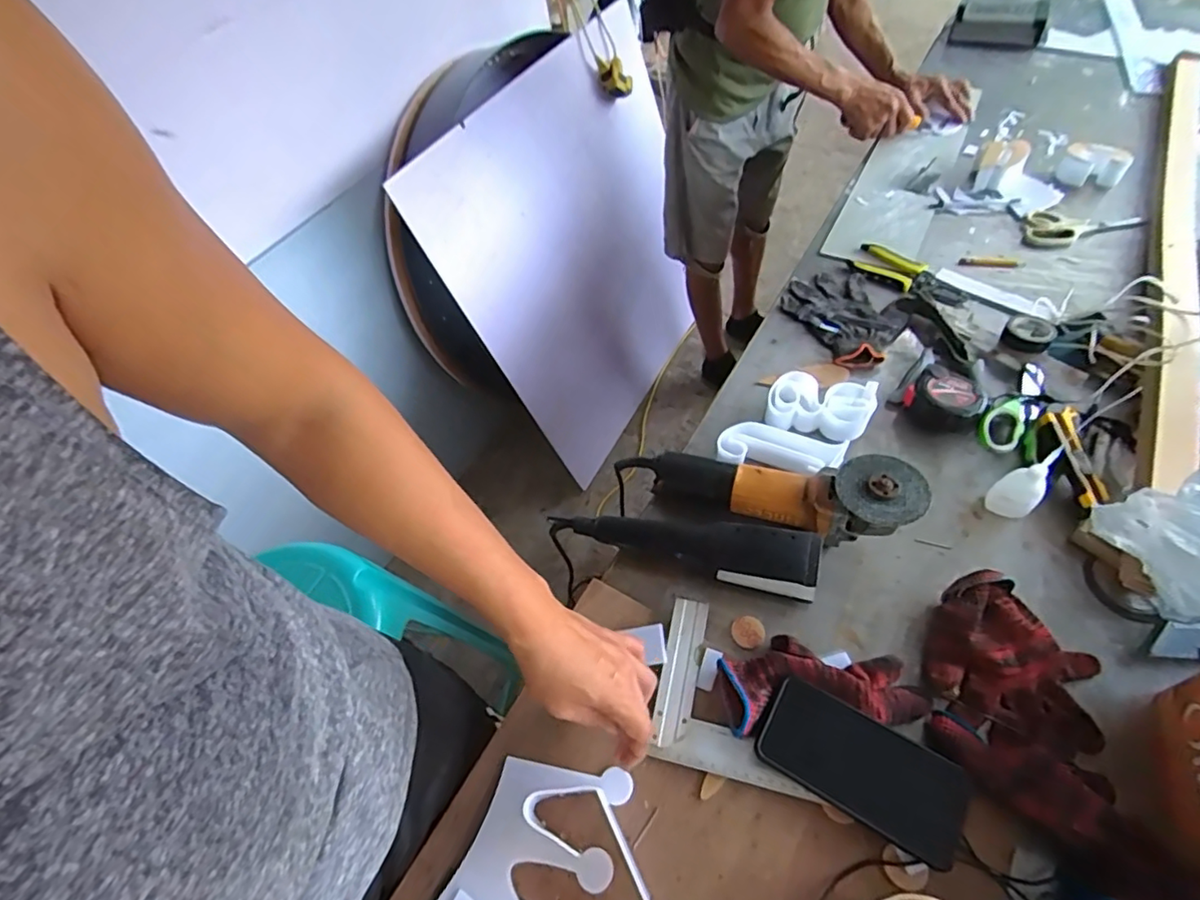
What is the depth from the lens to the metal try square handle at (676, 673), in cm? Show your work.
Edge pixels: (692, 599), (665, 748)
Physical size parallel to the image plane ≈ 14.8 cm
Size in pixels = √((692 - 665)² + (748 - 599)²) = 151 px
Focal length ≈ 570 px
Distance = focal length × physical size / size in pixels = 570 × 14.8 / 151 = 55.9 cm
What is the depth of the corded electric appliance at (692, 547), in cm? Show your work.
Edge pixels: (557, 550), (819, 562)
Physical size parallel to the image plane ≈ 28.6 cm
Size in pixels = √((819 - 557)² + (562 - 550)²) = 262 px
Distance = focal length × physical size / size in pixels = 570 × 28.6 / 262 = 62.2 cm
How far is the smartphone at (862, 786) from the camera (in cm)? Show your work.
Edge pixels: (765, 711), (962, 829)
Physical size parallel to the image plane ≈ 19.4 cm
Size in pixels = √((962 - 765)² + (829 - 711)²) = 230 px
Distance = focal length × physical size / size in pixels = 570 × 19.4 / 230 = 48.1 cm
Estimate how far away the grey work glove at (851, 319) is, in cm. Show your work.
Edge pixels: (794, 278), (884, 350)
Physical size parallel to the image plane ≈ 16.8 cm
Size in pixels = √((884 - 794)² + (350 - 278)²) = 115 px
Distance = focal length × physical size / size in pixels = 570 × 16.8 / 115 = 83.3 cm
